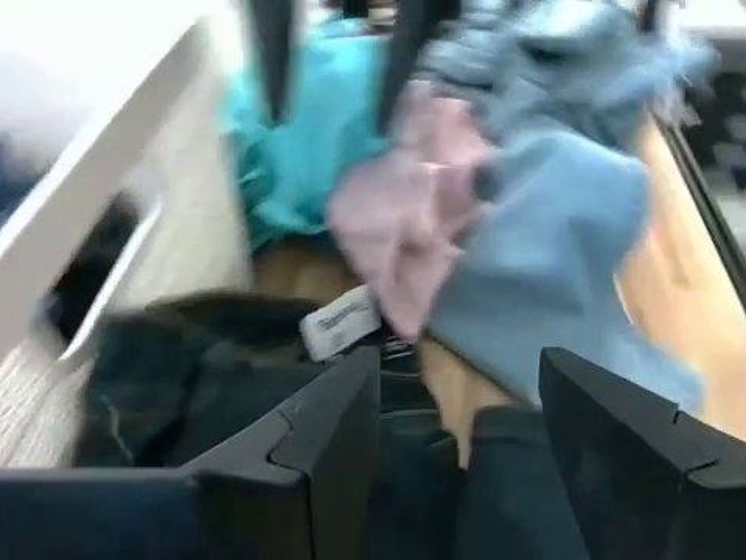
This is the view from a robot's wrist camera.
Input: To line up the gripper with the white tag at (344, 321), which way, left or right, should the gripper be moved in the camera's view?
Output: left
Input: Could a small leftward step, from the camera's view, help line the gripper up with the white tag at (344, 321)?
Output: yes
